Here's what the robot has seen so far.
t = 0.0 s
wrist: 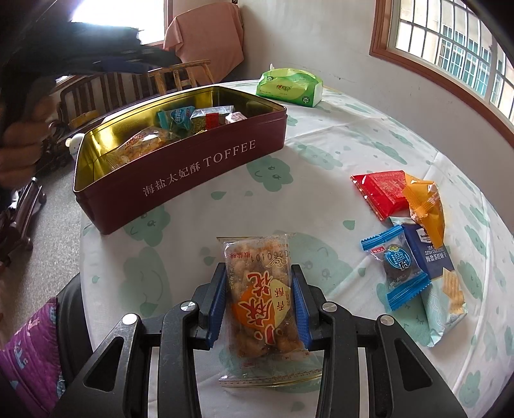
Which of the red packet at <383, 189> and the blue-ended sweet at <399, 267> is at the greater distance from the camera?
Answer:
The red packet.
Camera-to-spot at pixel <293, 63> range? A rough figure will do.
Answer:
Around 129 cm.
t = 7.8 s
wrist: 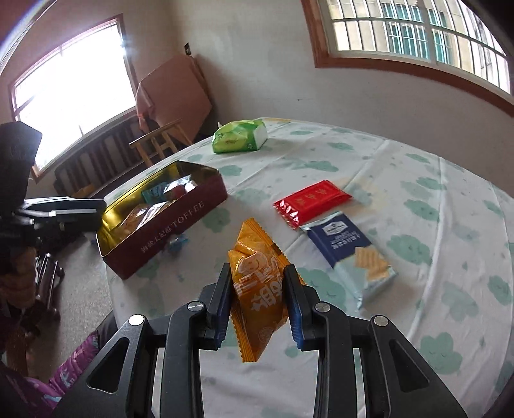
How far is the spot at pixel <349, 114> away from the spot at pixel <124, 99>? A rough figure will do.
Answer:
Around 290 cm.
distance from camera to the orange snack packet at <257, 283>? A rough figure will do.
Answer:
Around 9 cm.
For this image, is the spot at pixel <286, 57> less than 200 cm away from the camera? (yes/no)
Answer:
Yes.
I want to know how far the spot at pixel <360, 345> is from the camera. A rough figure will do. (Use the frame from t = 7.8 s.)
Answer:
Around 6 cm.
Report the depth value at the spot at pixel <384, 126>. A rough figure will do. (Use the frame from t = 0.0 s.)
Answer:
Around 35 cm.
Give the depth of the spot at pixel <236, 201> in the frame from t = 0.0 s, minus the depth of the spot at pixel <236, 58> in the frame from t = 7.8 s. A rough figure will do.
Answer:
-123 cm.
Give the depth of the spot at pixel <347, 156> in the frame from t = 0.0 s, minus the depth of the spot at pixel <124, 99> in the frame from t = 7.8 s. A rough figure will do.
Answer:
-176 cm.
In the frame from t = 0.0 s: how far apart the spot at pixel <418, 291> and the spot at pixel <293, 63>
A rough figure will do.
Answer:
Around 182 cm.
